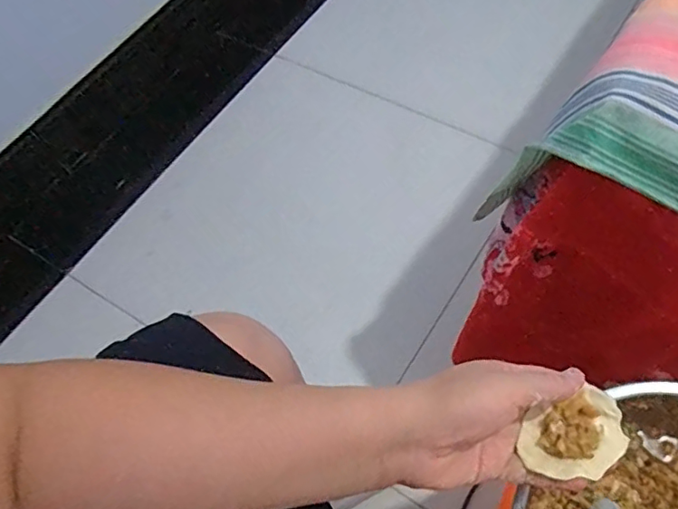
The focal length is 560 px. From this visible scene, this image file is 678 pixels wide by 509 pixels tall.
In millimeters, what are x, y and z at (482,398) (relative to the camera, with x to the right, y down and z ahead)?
(78, 78, 295)

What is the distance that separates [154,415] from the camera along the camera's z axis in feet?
0.95

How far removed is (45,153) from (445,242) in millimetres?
713

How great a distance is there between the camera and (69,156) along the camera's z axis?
1.07 m

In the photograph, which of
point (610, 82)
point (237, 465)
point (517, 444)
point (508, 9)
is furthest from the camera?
point (508, 9)

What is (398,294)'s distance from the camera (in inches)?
34.89

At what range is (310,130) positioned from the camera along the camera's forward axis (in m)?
1.05

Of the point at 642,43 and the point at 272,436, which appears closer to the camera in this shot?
the point at 272,436

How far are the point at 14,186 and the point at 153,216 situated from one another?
0.23 m

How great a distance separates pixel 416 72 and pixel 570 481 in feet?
3.10

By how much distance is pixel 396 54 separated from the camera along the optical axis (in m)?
1.14

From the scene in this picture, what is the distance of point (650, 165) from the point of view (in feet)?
1.31

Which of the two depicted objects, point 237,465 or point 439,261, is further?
point 439,261

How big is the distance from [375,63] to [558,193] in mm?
752

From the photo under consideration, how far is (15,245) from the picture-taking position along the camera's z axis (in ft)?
3.50

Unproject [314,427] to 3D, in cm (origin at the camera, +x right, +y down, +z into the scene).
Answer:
(-1.2, 9.1, 29.2)

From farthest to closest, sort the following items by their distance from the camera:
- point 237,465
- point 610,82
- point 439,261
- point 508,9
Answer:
point 508,9
point 439,261
point 610,82
point 237,465

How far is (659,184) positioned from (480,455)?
24.1 cm

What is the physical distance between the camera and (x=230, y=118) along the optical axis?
1113mm

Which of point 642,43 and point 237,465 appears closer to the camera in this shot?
point 237,465

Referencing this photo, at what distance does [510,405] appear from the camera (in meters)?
0.30

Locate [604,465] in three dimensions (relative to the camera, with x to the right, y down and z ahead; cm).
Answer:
(16.2, 12.8, 32.4)

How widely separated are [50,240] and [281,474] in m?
0.97
